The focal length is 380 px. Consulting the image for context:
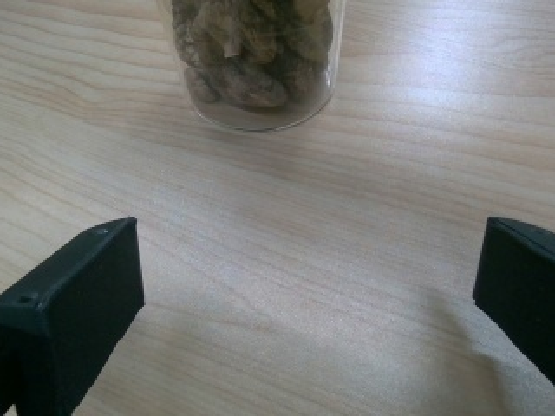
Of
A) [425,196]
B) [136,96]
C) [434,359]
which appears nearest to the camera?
[434,359]

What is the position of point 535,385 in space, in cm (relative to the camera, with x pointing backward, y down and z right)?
(-9.6, 4.6, 6.6)

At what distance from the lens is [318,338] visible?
0.10 metres

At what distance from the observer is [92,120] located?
0.15 meters

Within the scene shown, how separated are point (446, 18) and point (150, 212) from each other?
0.541 ft

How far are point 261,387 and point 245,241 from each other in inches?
1.70

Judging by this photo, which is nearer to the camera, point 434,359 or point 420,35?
point 434,359

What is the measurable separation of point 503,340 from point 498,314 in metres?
0.03

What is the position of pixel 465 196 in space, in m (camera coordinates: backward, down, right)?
(-0.127, -0.004, 0.064)

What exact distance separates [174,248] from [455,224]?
0.299 ft

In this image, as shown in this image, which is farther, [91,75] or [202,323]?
[91,75]

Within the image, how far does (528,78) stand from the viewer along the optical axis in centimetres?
15.7

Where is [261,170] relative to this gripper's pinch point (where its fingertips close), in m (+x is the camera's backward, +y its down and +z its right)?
(-0.024, -0.020, -0.015)

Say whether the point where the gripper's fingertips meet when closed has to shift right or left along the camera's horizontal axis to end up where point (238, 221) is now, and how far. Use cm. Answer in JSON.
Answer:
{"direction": "left", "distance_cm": 2.2}

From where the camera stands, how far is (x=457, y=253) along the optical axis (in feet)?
0.38

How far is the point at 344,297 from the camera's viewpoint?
110 mm

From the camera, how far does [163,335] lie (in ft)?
0.35

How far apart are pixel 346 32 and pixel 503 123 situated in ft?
0.27

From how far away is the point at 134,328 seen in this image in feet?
0.35

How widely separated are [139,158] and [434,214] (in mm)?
107

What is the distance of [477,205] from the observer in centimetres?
12.5

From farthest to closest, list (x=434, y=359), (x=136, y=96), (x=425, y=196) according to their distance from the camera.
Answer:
(x=136, y=96)
(x=425, y=196)
(x=434, y=359)

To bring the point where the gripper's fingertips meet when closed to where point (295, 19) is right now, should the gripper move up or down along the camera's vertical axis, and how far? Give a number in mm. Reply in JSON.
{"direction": "up", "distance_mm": 63}

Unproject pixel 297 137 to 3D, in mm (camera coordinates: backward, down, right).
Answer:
(-144, -27, 8)

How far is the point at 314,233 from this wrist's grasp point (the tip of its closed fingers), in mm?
10

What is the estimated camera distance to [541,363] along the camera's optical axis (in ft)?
0.24
